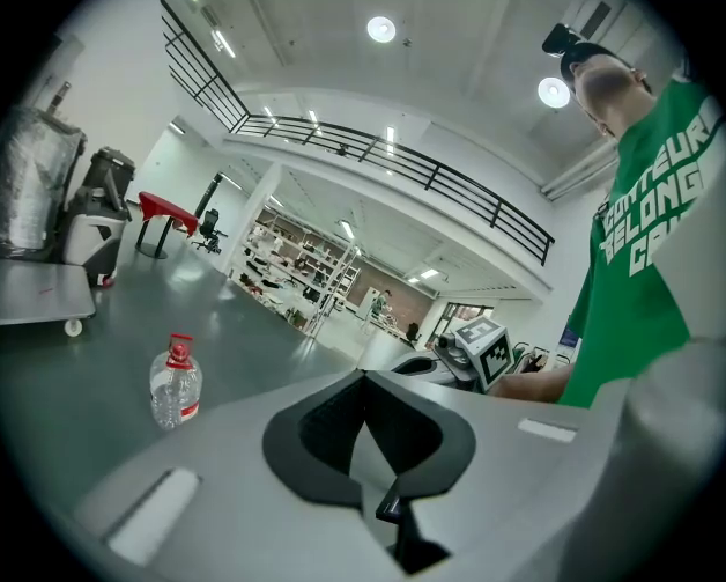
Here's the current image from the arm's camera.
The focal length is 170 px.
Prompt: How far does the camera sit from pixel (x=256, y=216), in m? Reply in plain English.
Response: Looks like 2.88 meters.

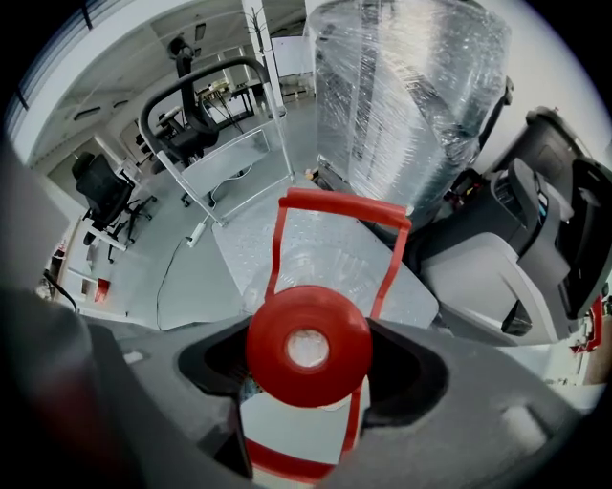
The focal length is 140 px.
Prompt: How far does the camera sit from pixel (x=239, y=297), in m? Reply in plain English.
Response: Looks like 0.76 meters.

